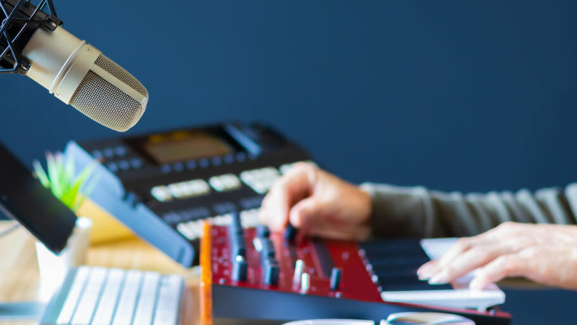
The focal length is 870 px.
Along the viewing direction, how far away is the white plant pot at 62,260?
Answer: 47.0 in
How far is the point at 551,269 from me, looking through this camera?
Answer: 45.2 in
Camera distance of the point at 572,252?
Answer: 45.8 in
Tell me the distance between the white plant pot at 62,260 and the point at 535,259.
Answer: 24.7 in
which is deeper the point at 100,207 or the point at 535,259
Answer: the point at 100,207
